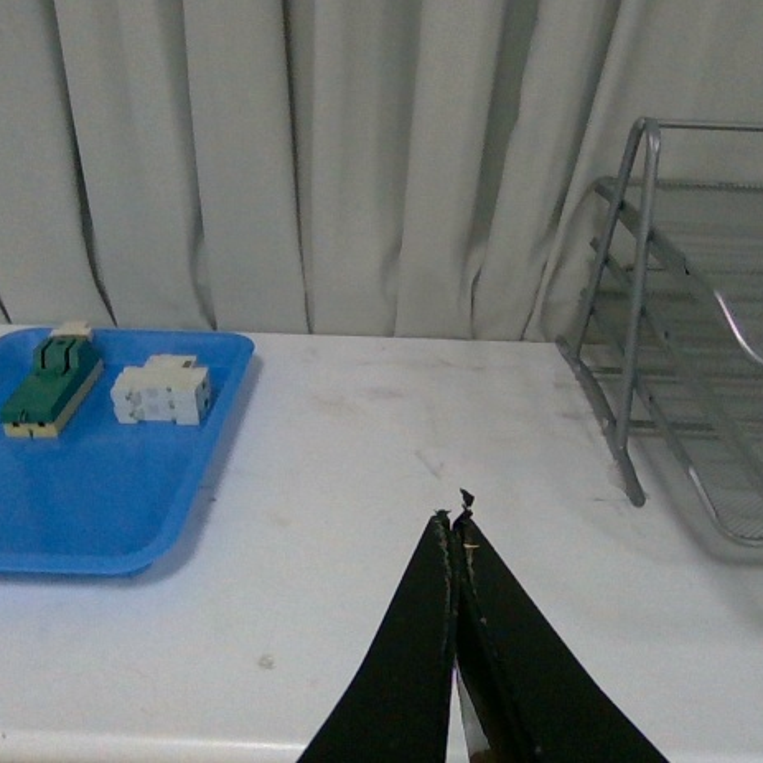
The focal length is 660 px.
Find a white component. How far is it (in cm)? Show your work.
Location: (163, 393)
Opposite edges: (112, 387), (211, 390)
Size in the image = √((211 − 112)² + (390 − 387)²) = 99 px
Actual size ≈ 8.4 cm
Distance from the camera = focal length × actual size ÷ size in the image = 660 × 8.4 ÷ 99 = 56.0 cm
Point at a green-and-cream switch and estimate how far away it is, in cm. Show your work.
Location: (55, 386)
Opposite edges: (30, 370), (80, 404)
Size in the image = √((80 − 30)² + (404 − 370)²) = 60 px
Actual size ≈ 5.7 cm
Distance from the camera = focal length × actual size ÷ size in the image = 660 × 5.7 ÷ 60 = 62.7 cm
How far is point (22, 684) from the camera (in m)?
0.364
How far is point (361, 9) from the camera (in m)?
0.560
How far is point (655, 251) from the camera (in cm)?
50.3
